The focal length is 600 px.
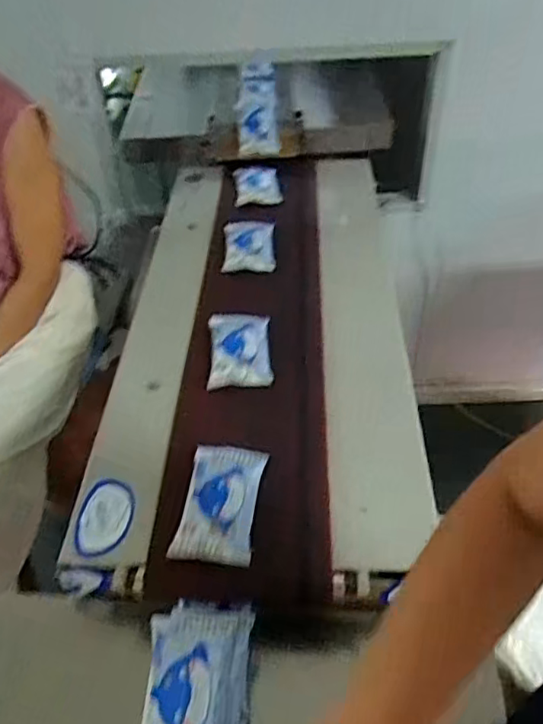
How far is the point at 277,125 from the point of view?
1.370 meters

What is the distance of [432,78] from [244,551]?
98.2 cm

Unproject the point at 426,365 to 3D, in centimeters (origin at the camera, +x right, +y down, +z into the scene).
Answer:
(50.4, 1.3, 195.2)

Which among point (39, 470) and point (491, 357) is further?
point (491, 357)

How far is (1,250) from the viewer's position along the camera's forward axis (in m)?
1.018

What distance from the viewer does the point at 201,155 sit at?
133.6 cm

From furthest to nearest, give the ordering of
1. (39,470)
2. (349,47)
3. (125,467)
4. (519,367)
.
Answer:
(519,367) → (349,47) → (39,470) → (125,467)

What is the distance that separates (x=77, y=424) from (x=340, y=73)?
0.974 metres

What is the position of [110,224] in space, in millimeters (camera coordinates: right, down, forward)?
(-402, -343, 1480)

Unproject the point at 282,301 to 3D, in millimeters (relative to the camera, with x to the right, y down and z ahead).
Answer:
(21, -111, 1111)

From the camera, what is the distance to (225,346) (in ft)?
2.861

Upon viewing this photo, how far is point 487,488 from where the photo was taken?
0.385 meters

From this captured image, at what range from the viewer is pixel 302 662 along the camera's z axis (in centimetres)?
68.3

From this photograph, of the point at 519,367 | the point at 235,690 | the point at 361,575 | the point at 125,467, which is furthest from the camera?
the point at 519,367

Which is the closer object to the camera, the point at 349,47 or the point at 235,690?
the point at 235,690

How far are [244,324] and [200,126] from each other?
0.736 metres

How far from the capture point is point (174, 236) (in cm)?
114.8

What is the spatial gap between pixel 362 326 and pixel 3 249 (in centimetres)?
111.5

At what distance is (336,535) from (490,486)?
299 mm

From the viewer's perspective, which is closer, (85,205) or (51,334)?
(51,334)

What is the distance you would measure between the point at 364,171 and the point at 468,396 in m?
0.943

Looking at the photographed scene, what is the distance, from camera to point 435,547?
1.249 ft

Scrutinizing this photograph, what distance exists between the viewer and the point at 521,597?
38.1 cm
